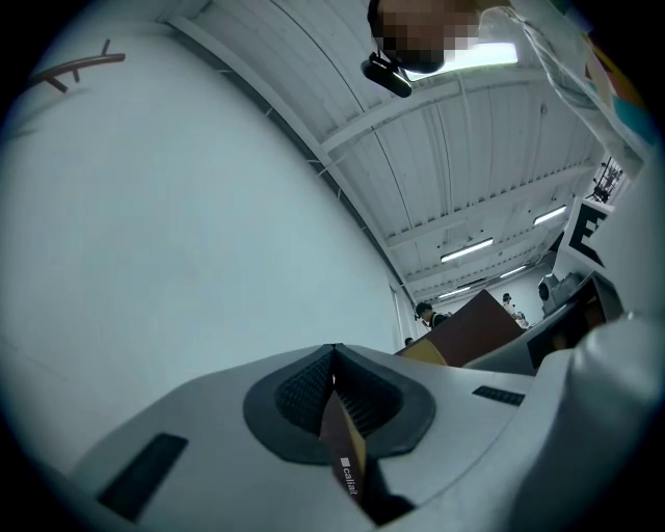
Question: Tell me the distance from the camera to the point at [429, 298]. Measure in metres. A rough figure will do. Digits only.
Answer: 4.9

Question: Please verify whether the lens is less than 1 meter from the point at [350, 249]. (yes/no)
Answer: No.

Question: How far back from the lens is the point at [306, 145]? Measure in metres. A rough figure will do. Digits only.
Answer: 1.3

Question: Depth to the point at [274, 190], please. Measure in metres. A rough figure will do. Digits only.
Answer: 0.8

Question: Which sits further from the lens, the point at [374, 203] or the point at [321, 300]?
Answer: point at [374, 203]

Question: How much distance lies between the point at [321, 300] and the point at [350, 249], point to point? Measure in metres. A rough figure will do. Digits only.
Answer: 0.8

